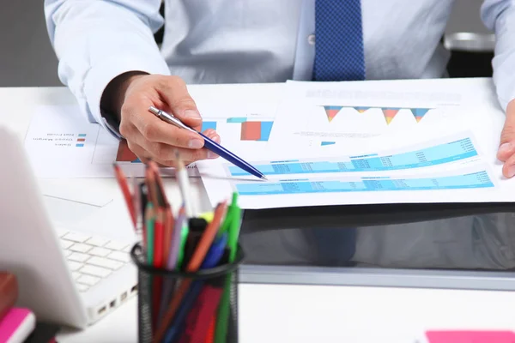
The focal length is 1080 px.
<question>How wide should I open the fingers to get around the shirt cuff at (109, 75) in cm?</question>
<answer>10 centimetres</answer>
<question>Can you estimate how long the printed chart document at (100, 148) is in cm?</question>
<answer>29 centimetres</answer>
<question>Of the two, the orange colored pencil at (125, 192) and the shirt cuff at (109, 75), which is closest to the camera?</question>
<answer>The orange colored pencil</answer>
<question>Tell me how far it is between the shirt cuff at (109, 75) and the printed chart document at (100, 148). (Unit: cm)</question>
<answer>9 centimetres</answer>
